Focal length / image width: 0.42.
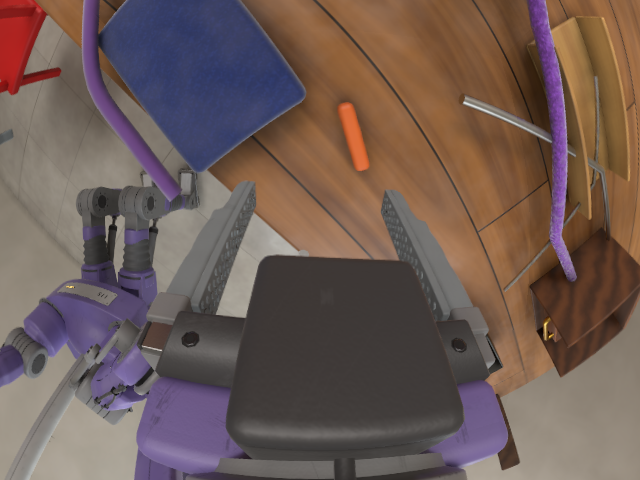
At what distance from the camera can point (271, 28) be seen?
0.165 m

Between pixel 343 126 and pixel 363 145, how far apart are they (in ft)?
0.078

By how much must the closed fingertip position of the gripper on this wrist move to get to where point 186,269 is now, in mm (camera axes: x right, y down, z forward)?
(-49, 38, -77)

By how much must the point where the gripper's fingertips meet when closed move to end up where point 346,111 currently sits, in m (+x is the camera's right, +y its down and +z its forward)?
(0.021, -0.075, 0.030)

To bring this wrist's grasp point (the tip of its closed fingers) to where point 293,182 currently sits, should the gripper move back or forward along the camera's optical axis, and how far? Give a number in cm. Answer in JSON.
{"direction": "forward", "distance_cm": 8.0}

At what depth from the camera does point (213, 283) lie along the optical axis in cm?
9.2

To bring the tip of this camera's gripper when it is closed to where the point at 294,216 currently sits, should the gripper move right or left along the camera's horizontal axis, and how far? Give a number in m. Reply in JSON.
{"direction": "left", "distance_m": 0.026}

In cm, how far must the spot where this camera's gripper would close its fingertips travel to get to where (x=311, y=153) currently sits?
8.2

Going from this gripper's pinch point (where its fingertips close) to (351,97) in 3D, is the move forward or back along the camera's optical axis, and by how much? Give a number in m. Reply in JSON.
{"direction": "forward", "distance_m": 0.035}

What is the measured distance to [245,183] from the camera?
154mm

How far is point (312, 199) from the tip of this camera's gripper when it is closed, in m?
0.092

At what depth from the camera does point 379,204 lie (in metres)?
0.261

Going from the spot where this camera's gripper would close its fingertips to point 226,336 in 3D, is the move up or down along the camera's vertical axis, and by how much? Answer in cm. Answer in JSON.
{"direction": "down", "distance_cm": 5.0}

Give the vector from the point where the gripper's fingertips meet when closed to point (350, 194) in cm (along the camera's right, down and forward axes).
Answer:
(3.0, -1.6, 8.8)

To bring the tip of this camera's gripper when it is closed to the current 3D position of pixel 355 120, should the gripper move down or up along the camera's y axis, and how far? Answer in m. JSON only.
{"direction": "up", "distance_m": 0.069}

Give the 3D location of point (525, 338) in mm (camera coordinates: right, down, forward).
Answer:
(458, 219, 444)

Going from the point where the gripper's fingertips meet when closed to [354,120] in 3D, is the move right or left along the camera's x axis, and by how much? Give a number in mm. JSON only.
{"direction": "right", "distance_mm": 28}

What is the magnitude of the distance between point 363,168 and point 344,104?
5.8 cm

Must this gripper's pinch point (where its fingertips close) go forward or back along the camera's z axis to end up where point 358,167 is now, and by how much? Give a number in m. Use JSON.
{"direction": "forward", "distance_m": 0.058}

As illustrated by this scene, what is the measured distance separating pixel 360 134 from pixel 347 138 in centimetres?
1.1
